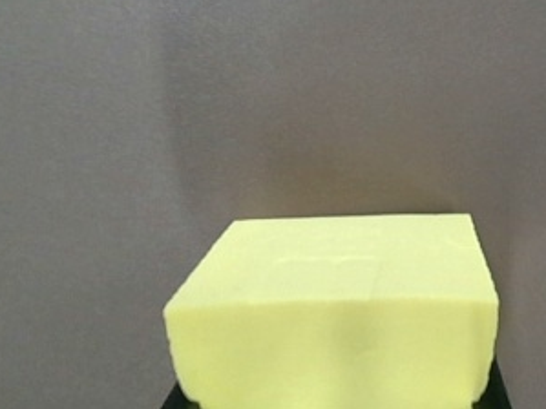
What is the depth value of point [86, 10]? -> 0.186 m
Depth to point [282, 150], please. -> 0.188 m
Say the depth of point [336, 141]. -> 0.185 m
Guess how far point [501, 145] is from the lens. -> 0.180 m
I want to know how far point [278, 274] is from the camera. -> 0.145 m
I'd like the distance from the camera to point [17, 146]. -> 0.196 m
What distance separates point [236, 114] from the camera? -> 0.187 m
